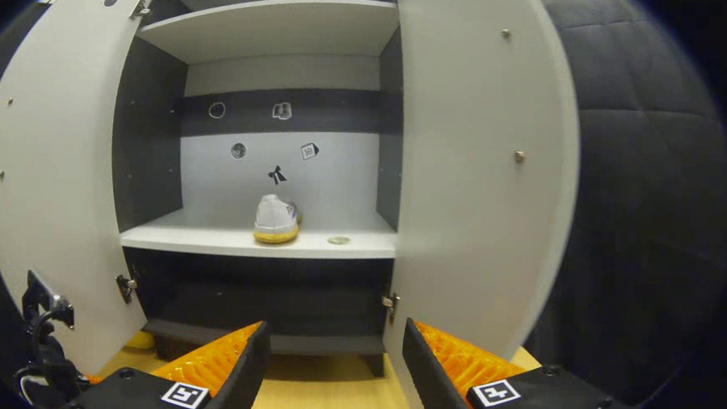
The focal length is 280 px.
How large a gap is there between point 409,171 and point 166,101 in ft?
1.799

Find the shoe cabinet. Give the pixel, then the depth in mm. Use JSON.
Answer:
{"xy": [275, 26], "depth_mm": 384}

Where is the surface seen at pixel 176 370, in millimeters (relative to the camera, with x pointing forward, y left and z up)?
(69, 75, -78)

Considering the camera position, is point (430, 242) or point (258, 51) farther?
point (258, 51)

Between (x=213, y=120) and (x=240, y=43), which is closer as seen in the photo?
(x=240, y=43)

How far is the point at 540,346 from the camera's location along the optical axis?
682mm

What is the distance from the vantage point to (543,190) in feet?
0.427

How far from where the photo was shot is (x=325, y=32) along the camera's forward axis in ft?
1.413

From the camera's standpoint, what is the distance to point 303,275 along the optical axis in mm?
589

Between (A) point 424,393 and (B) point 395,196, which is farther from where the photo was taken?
(B) point 395,196

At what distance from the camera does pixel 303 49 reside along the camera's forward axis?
51.6 cm

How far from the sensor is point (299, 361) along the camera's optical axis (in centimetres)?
42.4

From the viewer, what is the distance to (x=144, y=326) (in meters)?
0.310

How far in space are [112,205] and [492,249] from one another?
0.515 m

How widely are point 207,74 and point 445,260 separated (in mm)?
695

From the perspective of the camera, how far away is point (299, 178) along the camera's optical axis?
602 mm

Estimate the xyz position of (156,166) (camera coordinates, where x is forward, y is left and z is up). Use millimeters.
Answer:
(439, 435, 98)

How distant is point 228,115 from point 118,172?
1.037 ft
